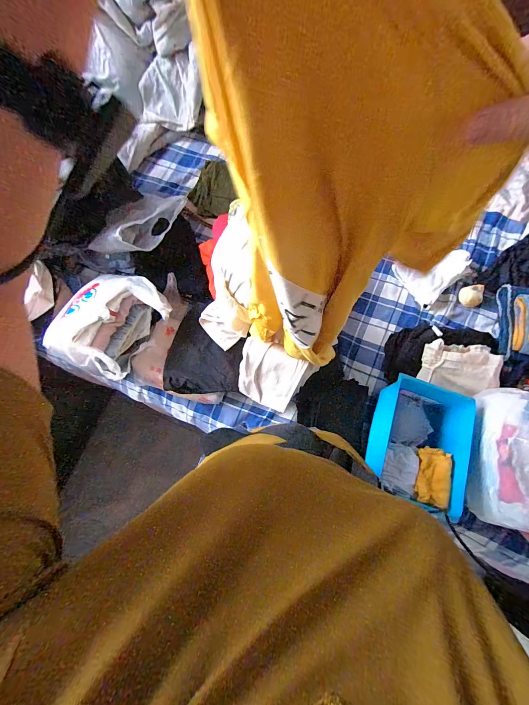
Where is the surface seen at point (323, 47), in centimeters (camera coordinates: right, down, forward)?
(3.5, -18.3, 17.6)

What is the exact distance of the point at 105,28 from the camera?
92.4cm

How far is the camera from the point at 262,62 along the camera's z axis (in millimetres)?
177

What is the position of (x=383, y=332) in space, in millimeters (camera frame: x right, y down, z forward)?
(355, -59, 876)

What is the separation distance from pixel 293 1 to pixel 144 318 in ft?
2.411

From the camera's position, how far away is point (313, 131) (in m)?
0.215

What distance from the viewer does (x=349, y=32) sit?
171 mm

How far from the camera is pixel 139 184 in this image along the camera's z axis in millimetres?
1048

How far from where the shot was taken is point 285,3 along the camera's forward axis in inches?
6.26

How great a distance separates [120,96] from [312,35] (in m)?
1.235

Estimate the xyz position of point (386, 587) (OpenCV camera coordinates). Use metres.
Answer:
(0.076, 0.147, 0.183)

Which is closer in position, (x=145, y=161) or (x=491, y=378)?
(x=491, y=378)

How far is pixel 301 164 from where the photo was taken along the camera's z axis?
0.765 feet

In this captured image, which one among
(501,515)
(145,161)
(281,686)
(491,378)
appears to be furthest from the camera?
(145,161)

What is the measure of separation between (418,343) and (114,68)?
4.380ft

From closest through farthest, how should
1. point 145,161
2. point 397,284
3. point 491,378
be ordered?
point 491,378 → point 397,284 → point 145,161

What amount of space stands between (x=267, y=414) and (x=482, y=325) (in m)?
0.692

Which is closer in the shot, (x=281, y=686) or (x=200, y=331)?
(x=281, y=686)

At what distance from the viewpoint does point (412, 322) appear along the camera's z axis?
0.885 metres

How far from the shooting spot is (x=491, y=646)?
0.171 m

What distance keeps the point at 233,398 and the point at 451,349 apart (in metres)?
0.603

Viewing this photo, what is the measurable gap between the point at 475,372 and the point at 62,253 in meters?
1.162

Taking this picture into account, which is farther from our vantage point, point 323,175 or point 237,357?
point 237,357
